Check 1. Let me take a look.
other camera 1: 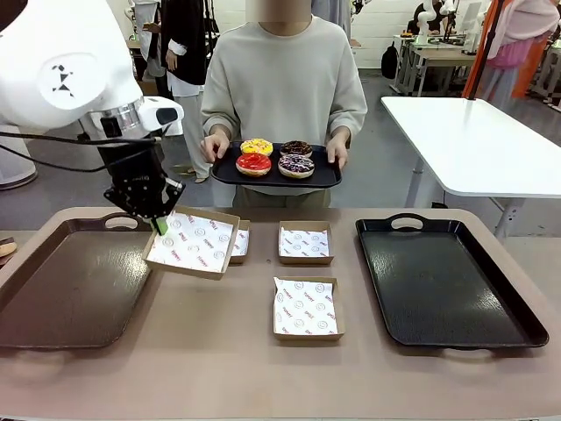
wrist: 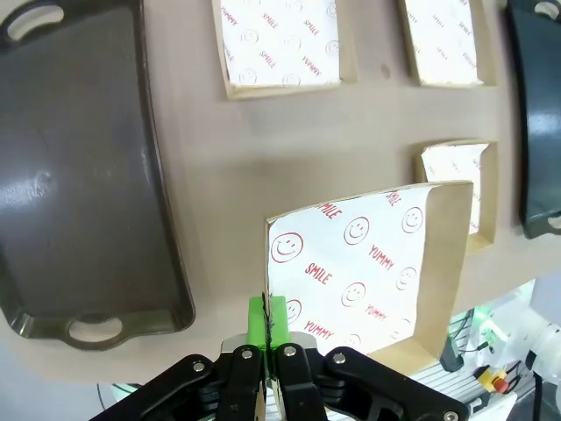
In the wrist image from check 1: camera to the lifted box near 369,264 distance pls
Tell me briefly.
The depth of the lifted box near 369,264 is 16.4 cm.
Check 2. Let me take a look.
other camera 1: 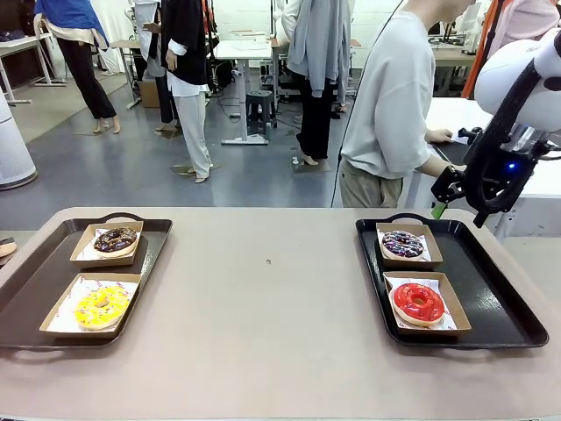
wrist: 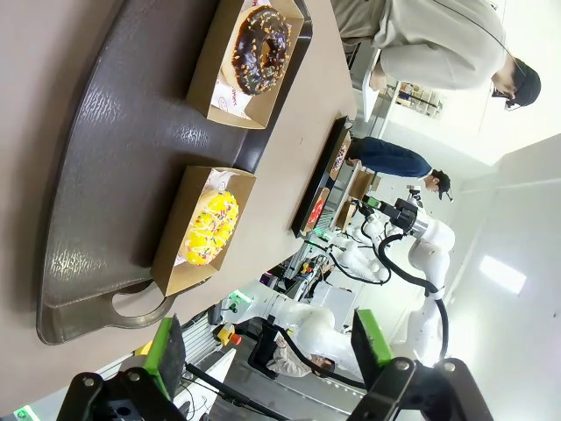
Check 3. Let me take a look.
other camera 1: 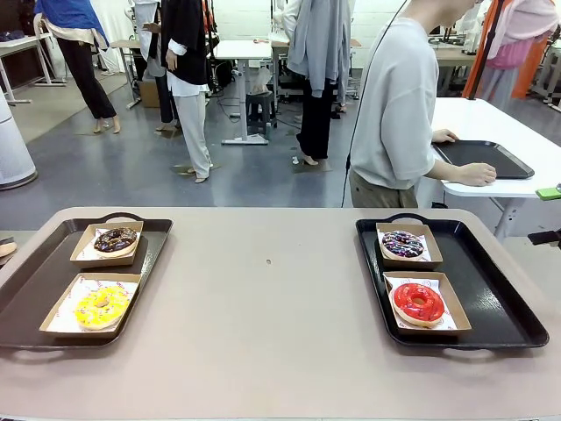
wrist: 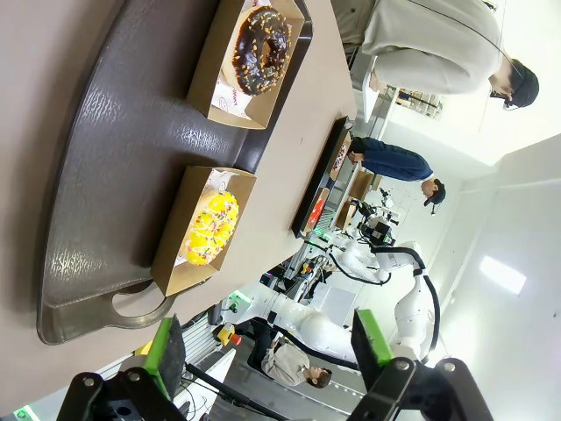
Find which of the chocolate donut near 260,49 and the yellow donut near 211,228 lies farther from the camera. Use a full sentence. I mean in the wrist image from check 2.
Between the chocolate donut near 260,49 and the yellow donut near 211,228, the greater distance from the camera belongs to the yellow donut.
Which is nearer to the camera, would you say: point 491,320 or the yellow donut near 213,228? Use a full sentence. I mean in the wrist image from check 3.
In the depth comparison of point 491,320 and the yellow donut near 213,228, the closer one is the yellow donut near 213,228.
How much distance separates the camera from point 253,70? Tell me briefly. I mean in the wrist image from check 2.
Point 253,70 is at a depth of 28.4 cm.
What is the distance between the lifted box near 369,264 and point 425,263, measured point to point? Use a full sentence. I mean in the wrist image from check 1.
The distance separating the lifted box near 369,264 and point 425,263 is roughly 4.2 cm.
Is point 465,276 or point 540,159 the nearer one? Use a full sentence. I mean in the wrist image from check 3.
Comparing how far point 465,276 and point 540,159 are from the camera, the nearer is point 540,159.
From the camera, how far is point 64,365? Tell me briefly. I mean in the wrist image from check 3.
The depth at point 64,365 is 24.1 cm.
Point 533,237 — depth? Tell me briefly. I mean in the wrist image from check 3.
The distance between the lens and point 533,237 is 238.5 cm.
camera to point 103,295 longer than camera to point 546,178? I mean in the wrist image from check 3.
no
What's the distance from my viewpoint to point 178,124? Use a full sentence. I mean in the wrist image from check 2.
From where the picture was taken, point 178,124 is about 27.9 cm away.
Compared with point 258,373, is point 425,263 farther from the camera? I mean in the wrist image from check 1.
yes
